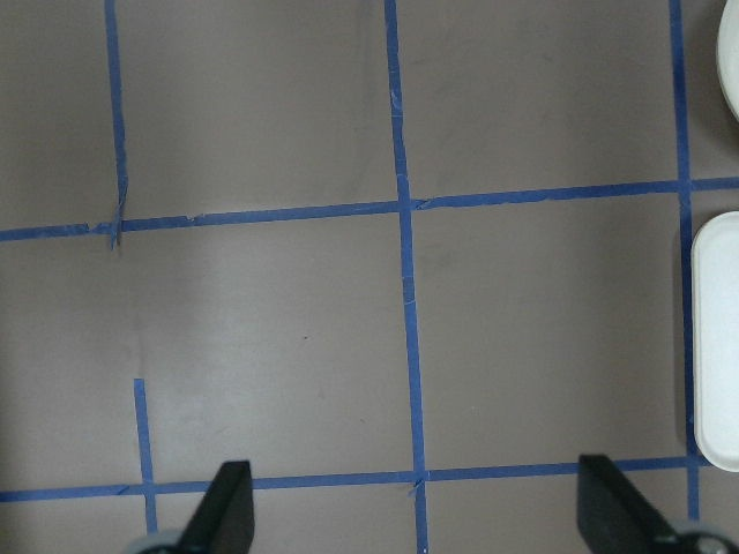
The spot at pixel (x=276, y=331) sits 0.48 metres from the camera.
In camera coordinates, the spot at pixel (x=398, y=533) has a depth of 0.48 metres.
The spot at pixel (x=207, y=351) lies at roughly 0.48 metres from the camera.
